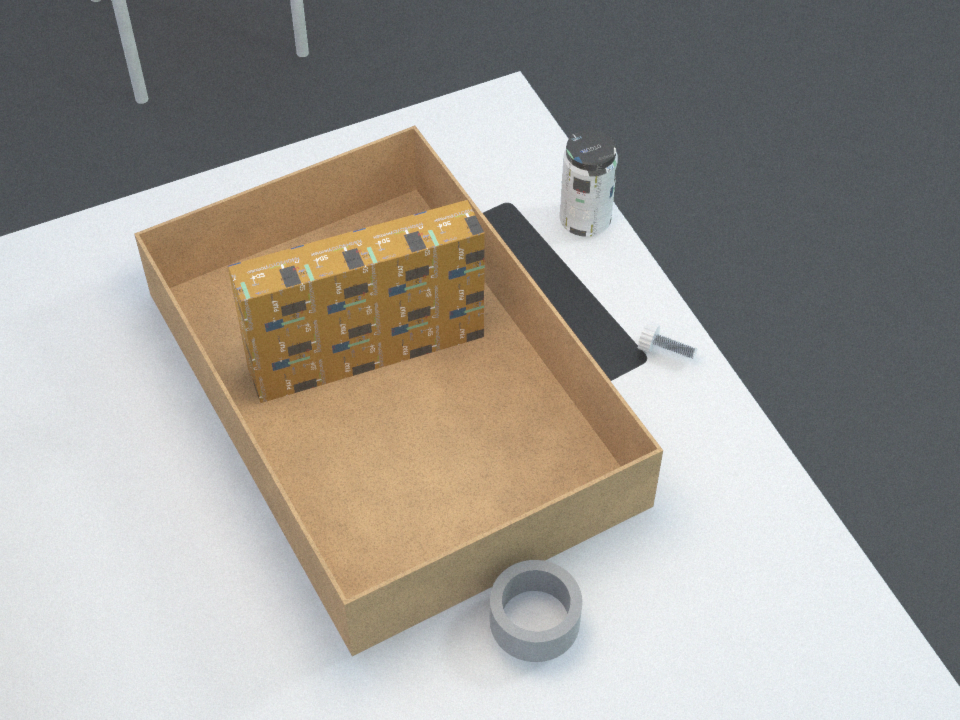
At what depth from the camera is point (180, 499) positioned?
1.801 metres

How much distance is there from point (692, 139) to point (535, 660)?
1856 millimetres

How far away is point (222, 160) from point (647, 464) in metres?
1.796

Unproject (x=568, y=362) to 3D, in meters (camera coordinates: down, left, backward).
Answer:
(0.003, -0.108, -1.846)

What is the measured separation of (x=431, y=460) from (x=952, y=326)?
1523mm

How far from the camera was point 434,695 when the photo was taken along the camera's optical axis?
5.410 feet

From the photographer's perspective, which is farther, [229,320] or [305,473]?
[229,320]

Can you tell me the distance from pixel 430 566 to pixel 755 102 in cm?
202.9

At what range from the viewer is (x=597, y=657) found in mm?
1677

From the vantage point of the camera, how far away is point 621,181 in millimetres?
3212

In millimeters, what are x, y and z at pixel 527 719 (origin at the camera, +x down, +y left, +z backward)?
(389, -51, -1632)

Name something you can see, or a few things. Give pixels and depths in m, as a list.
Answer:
- bolt (663, 342): 1.918 m
- jar (588, 183): 1.969 m

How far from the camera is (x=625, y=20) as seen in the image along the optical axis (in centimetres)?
352.9

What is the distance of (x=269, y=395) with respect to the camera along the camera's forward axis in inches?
73.89

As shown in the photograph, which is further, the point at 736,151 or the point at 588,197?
the point at 736,151

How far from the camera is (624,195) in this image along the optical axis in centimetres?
318.7

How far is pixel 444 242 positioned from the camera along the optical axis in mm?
1779

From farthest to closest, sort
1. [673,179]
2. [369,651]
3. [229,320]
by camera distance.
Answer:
[673,179], [229,320], [369,651]
